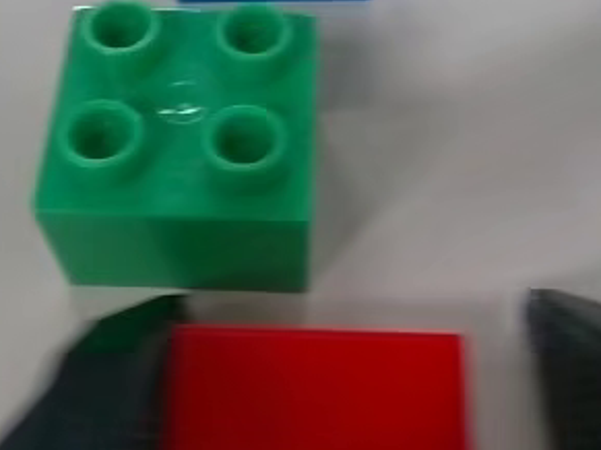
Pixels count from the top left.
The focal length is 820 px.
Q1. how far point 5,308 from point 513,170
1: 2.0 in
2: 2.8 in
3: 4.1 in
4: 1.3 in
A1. 2: 2.8 in

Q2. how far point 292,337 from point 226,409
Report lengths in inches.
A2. 0.4 in.

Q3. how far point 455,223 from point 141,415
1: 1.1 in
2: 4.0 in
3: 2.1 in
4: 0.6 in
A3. 3: 2.1 in

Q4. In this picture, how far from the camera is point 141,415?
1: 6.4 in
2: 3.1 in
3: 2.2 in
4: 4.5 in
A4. 2: 3.1 in

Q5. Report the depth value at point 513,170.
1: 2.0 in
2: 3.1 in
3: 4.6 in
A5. 3: 4.6 in

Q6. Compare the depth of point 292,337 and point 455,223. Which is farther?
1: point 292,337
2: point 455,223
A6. 2: point 455,223

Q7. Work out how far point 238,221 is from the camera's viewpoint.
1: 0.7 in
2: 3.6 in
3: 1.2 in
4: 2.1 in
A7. 2: 3.6 in

